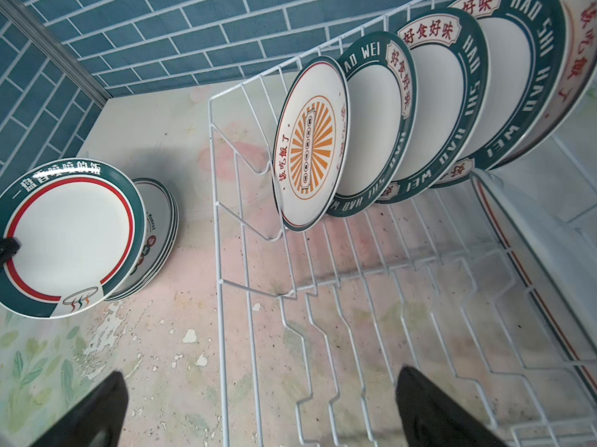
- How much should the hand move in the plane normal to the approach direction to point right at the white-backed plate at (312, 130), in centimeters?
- 6.8cm to the right; 3.7cm up.
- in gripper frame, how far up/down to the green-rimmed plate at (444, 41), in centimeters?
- 11.9cm up.
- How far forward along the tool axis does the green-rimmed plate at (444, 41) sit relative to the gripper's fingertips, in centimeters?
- 24.3cm.
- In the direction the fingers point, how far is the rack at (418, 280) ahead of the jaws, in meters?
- 0.179m.
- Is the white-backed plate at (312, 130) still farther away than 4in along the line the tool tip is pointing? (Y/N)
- Y.
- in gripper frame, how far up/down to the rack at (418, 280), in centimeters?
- 9.6cm down.
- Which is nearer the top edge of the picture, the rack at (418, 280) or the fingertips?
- The rack at (418, 280).
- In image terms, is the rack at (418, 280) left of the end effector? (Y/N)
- N.
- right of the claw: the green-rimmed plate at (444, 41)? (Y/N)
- Y.
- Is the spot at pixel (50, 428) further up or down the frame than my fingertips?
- Down.
